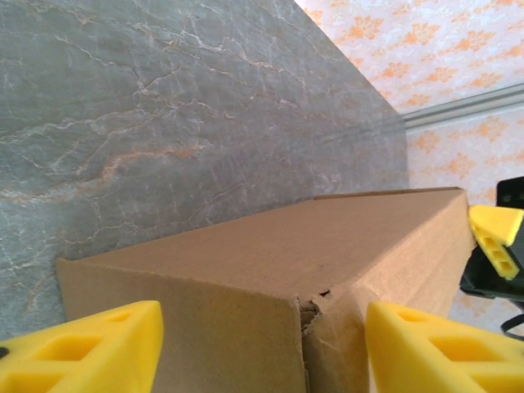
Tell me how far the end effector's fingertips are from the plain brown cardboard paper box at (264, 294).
The fingertips are 0.009 m from the plain brown cardboard paper box at (264, 294).
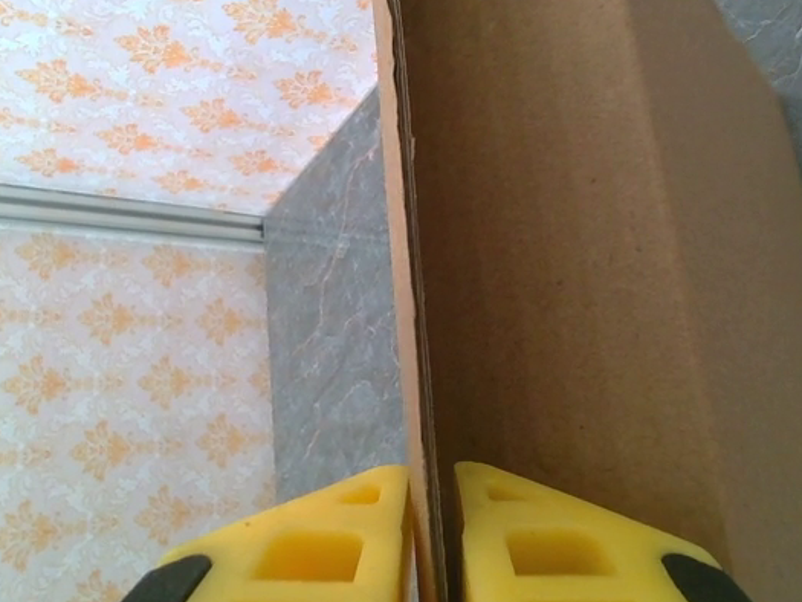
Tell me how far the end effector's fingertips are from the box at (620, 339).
The fingertips are 0.037 m from the box at (620, 339).
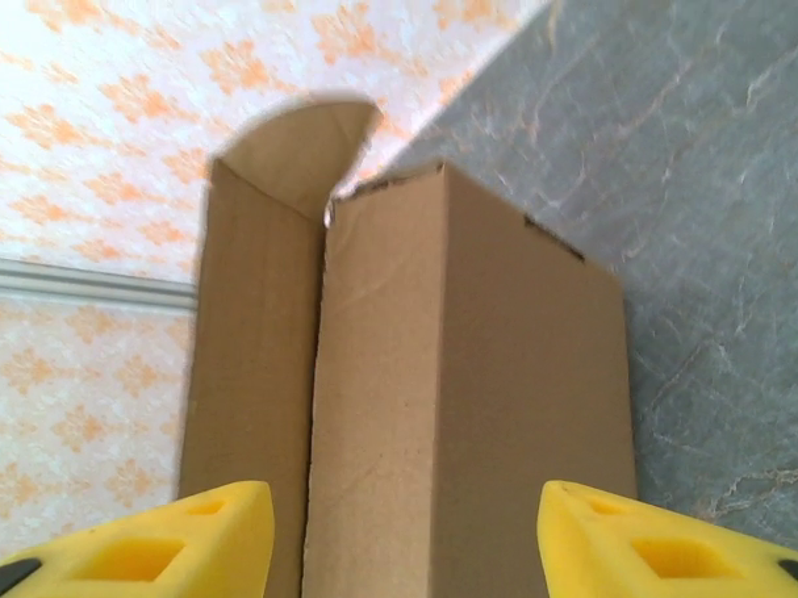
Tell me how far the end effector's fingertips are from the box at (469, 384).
The fingertips are 0.067 m from the box at (469, 384).
